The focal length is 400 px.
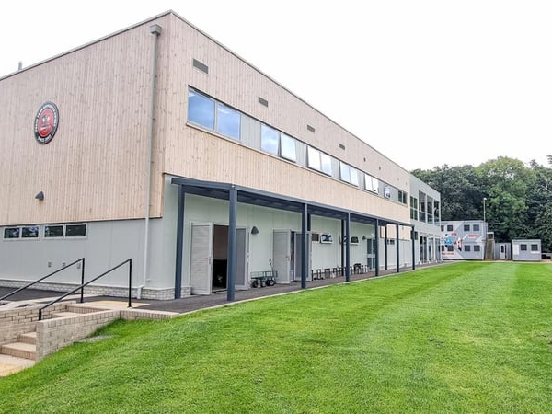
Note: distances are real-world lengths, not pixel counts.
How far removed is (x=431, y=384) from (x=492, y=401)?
55cm

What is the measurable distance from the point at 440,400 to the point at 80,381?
387 centimetres

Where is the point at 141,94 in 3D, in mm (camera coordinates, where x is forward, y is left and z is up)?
(10526, 3473, 2912)

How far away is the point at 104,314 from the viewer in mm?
7291

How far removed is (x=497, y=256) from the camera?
46.7 metres

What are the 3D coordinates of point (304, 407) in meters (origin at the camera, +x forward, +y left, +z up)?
(3.53, -0.25, -1.76)

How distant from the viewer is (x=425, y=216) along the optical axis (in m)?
35.7

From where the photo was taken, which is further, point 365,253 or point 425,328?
point 365,253

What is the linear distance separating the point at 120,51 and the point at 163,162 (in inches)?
153

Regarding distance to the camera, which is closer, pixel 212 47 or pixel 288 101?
pixel 212 47

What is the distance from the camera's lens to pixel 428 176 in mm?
59336

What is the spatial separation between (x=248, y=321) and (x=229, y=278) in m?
2.59

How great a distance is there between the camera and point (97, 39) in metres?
11.8

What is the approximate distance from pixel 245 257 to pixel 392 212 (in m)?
17.5

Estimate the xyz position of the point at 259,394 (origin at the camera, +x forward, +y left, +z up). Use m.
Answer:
(3.82, 0.15, -1.77)

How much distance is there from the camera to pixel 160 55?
10.3 m

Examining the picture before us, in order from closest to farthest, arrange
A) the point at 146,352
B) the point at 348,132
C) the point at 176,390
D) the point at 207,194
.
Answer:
the point at 176,390, the point at 146,352, the point at 207,194, the point at 348,132

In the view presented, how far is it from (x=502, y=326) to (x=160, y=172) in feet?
25.4

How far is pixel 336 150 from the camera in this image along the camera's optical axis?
1902 centimetres

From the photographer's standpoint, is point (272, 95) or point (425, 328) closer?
point (425, 328)

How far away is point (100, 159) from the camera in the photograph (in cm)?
1132

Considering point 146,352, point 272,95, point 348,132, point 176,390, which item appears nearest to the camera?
point 176,390

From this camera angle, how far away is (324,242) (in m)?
17.3
